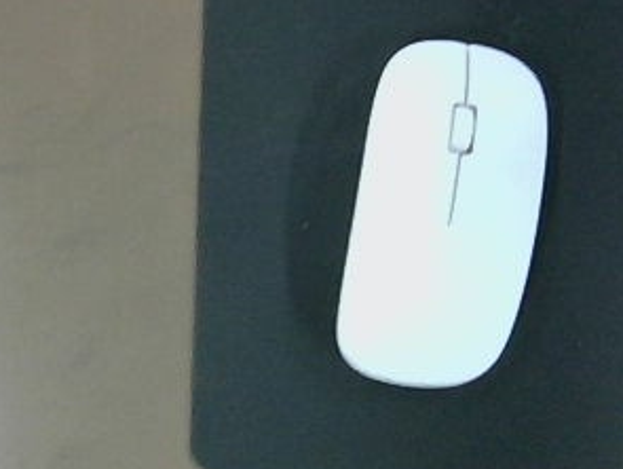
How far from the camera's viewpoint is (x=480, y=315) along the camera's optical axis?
1.029 ft

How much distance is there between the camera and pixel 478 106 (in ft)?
0.990

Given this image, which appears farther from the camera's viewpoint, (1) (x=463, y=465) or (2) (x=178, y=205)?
(1) (x=463, y=465)

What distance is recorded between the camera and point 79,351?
1.060 feet

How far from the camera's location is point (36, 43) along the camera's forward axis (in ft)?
0.999

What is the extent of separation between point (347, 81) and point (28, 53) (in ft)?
0.335

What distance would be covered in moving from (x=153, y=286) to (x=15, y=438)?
0.070 metres

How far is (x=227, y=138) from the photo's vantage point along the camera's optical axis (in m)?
0.316

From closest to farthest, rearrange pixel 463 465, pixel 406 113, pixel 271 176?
pixel 406 113
pixel 271 176
pixel 463 465

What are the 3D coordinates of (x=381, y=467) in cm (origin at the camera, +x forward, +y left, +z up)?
(34.1, -2.4, -8.1)

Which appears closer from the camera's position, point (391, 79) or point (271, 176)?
point (391, 79)

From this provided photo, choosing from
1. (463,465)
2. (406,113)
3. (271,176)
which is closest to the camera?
(406,113)

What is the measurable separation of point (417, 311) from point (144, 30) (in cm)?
12.4

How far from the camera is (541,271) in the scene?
33.5cm

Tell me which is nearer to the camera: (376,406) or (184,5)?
(184,5)

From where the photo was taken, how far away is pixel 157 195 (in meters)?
0.317

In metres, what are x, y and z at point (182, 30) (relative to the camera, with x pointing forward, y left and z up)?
(0.309, 0.041, 0.065)

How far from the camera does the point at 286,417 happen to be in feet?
1.098

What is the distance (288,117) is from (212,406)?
10.1 centimetres

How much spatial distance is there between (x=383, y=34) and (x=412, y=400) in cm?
12.4

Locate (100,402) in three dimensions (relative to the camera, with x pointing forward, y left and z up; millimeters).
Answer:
(327, 71, -57)

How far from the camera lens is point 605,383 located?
34.5 centimetres

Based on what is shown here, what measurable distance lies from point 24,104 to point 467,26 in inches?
5.70
